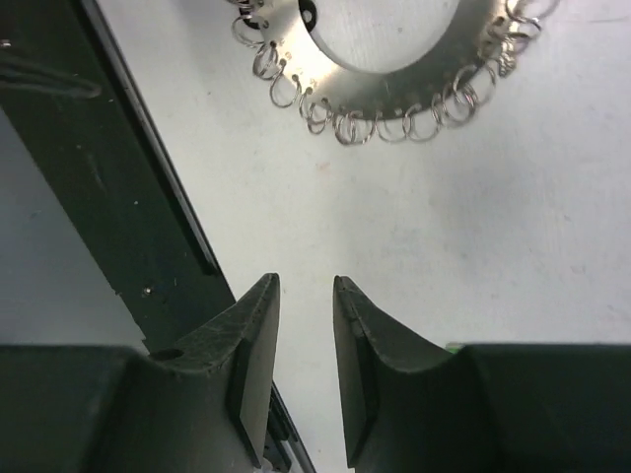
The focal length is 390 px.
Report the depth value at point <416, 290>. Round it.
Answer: 0.29 metres
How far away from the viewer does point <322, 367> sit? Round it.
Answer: 0.37 metres
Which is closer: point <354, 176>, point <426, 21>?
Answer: Point <426, 21>
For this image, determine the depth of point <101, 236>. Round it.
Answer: 0.39 metres
